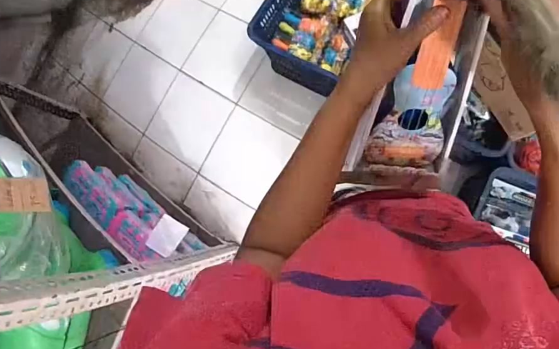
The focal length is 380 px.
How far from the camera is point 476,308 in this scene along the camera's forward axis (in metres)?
0.230

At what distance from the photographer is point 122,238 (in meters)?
0.988

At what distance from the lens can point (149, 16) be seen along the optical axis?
1642 mm

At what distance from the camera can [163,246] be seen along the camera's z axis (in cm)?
97.9

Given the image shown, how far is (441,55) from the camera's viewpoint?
0.333 metres

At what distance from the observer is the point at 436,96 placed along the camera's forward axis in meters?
0.381

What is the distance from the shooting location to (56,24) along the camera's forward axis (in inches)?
67.50

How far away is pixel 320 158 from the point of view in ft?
1.141

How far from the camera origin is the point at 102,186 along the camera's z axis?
109.0cm
